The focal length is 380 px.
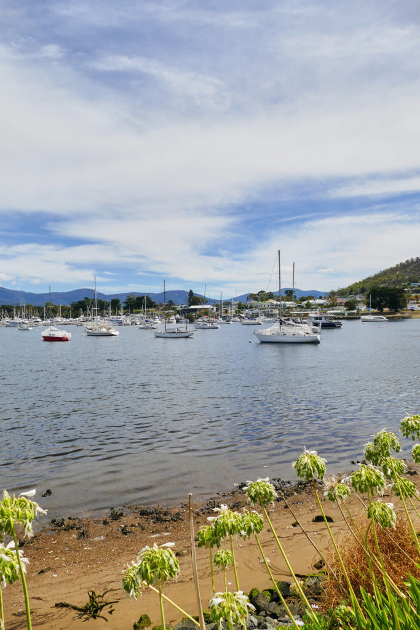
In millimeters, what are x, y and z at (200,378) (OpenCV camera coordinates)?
(-831, 5679, 33969)

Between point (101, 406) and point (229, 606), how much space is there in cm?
2235

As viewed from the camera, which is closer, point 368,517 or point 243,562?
point 368,517

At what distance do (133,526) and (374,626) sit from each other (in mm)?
7914

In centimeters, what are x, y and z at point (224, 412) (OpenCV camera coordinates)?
(82, 539, 2084)

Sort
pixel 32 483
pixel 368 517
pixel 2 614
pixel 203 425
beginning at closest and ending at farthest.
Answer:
pixel 2 614
pixel 368 517
pixel 32 483
pixel 203 425

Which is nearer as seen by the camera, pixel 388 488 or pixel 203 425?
pixel 388 488

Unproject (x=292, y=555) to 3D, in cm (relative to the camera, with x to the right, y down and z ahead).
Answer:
(162, 471, 739)

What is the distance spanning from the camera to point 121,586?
22.1 feet

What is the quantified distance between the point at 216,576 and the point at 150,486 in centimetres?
556

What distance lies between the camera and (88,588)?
265 inches

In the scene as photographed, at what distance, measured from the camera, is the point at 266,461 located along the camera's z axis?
13.6 metres

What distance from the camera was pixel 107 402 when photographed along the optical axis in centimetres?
2442

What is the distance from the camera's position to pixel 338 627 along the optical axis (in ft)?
11.6

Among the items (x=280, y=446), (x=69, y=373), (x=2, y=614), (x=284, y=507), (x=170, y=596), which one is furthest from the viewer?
(x=69, y=373)

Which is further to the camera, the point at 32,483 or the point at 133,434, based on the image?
the point at 133,434

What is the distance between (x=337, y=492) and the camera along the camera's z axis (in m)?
3.44

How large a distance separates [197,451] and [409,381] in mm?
22658

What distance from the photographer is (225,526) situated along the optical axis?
268 centimetres

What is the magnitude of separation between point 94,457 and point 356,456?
32.2ft

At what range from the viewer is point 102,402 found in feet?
80.2

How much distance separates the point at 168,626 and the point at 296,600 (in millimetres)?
1856

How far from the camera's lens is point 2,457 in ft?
48.0
